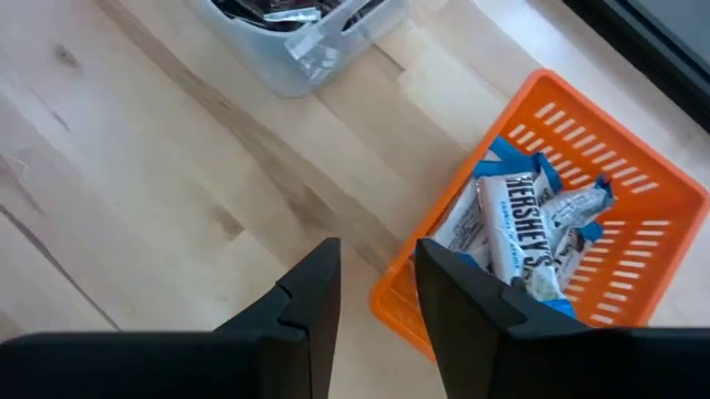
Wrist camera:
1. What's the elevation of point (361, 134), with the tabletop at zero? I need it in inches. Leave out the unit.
0
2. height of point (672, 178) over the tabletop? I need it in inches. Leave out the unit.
2
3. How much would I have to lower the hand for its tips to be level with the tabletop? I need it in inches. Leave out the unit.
4
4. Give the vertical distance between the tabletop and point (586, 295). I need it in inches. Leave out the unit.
1
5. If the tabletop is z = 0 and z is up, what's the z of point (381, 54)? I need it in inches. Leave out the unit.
0
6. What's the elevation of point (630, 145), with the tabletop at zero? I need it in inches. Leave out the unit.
2
